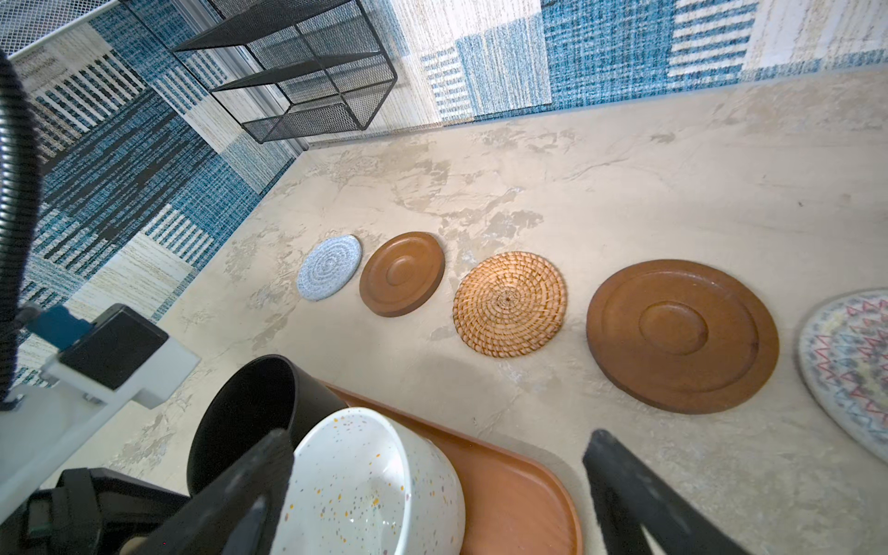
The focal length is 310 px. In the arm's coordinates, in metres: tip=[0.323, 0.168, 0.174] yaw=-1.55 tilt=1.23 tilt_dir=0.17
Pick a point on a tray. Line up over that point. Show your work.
Tray: at (522, 517)
Where the gripper would land: (530, 514)
Error right in the image ≈ -0.005 m
Error up in the image ≈ -0.002 m
Image right, in the arm's axes = (cos(yaw), sin(yaw)) = (cos(-1.55), sin(-1.55)) = (0.021, -1.000)
Image up, in the arm's axes = (-sin(yaw), cos(yaw)) = (1.000, 0.021)
Move = error right · image right + error up · image up = -0.005 · (0.021, -1.000) + (-0.002) · (1.000, 0.021) = (-0.002, 0.005) m
New position = tip + move = (0.323, 0.168) + (-0.002, 0.005) = (0.321, 0.173) m
Length of the move = √((-0.002)² + 0.005²) = 0.005 m
Lined up before moving (within 0.02 m)? 0.005 < 0.02, so yes
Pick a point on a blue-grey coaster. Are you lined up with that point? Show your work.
Blue-grey coaster: at (331, 262)
Where the gripper would land: (530, 514)
Error right in the image ≈ -0.218 m
Error up in the image ≈ 0.281 m
Image right, in the arm's axes = (cos(yaw), sin(yaw)) = (cos(-1.55), sin(-1.55)) = (0.021, -1.000)
Image up, in the arm's axes = (-sin(yaw), cos(yaw)) = (1.000, 0.021)
Move = error right · image right + error up · image up = -0.218 · (0.021, -1.000) + 0.281 · (1.000, 0.021) = (0.276, 0.224) m
New position = tip + move = (0.323, 0.168) + (0.276, 0.224) = (0.599, 0.392) m
Length of the move = √(0.276² + 0.224²) = 0.355 m
Lined up (within 0.02 m)? 0.355 ≥ 0.02, so no
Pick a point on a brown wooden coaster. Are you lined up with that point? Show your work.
Brown wooden coaster: at (680, 328)
Where the gripper would land: (530, 514)
Error right in the image ≈ 0.128 m
Error up in the image ≈ 0.093 m
Image right, in the arm's axes = (cos(yaw), sin(yaw)) = (cos(-1.55), sin(-1.55)) = (0.021, -1.000)
Image up, in the arm's axes = (-sin(yaw), cos(yaw)) = (1.000, 0.021)
Move = error right · image right + error up · image up = 0.128 · (0.021, -1.000) + 0.093 · (1.000, 0.021) = (0.096, -0.126) m
New position = tip + move = (0.323, 0.168) + (0.096, -0.126) = (0.419, 0.042) m
Length of the move = √(0.096² + (-0.126)²) = 0.158 m
Lined up (within 0.02 m)? 0.158 ≥ 0.02, so no
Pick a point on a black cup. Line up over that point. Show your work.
Black cup: at (269, 397)
Where the gripper would land: (530, 514)
Error right in the image ≈ -0.186 m
Error up in the image ≈ 0.078 m
Image right, in the arm's axes = (cos(yaw), sin(yaw)) = (cos(-1.55), sin(-1.55)) = (0.021, -1.000)
Image up, in the arm's axes = (-sin(yaw), cos(yaw)) = (1.000, 0.021)
Move = error right · image right + error up · image up = -0.186 · (0.021, -1.000) + 0.078 · (1.000, 0.021) = (0.074, 0.188) m
New position = tip + move = (0.323, 0.168) + (0.074, 0.188) = (0.397, 0.356) m
Length of the move = √(0.074² + 0.188²) = 0.202 m
Lined up before moving (within 0.02 m)? 0.202 ≥ 0.02, so no
